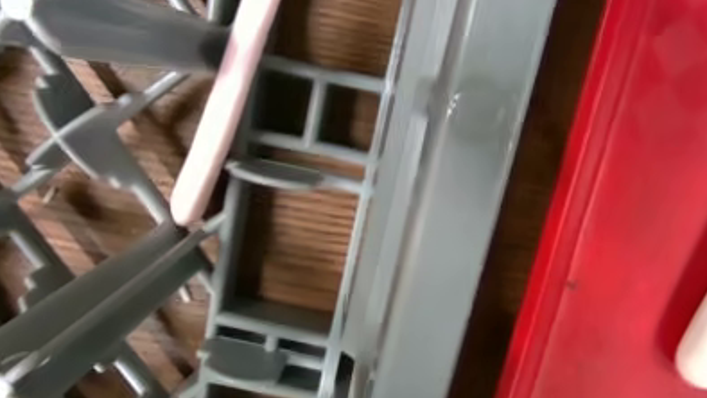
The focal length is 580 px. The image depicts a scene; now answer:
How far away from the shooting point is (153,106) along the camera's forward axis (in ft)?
0.543

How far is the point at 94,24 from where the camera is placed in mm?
96

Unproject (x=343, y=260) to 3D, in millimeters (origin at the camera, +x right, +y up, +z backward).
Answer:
(-3, -18, -172)

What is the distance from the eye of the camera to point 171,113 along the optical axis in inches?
6.56

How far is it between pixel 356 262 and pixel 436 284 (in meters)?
0.098

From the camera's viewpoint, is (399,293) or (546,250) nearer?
(399,293)

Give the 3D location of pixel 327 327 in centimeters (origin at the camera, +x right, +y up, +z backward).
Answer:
(-0.7, -3.7, -16.5)

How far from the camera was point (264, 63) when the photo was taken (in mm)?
155

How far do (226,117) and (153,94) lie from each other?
29 mm

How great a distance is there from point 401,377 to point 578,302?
0.373 feet

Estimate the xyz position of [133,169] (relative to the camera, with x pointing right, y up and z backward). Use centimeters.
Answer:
(-5.6, 0.7, -15.3)

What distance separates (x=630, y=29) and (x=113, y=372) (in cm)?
18.0

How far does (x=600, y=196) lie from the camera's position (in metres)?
0.164

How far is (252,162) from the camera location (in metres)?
0.158

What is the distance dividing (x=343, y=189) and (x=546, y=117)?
59 mm

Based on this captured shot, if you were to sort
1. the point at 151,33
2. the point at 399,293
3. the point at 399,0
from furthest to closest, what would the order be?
the point at 399,0
the point at 151,33
the point at 399,293

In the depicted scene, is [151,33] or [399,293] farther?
[151,33]

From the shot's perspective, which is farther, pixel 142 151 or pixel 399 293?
pixel 142 151

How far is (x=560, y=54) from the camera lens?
0.157 meters

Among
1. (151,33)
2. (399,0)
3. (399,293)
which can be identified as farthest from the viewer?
(399,0)

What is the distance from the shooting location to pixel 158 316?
176 mm

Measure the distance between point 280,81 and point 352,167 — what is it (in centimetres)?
3.0

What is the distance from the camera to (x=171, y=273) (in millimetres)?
137
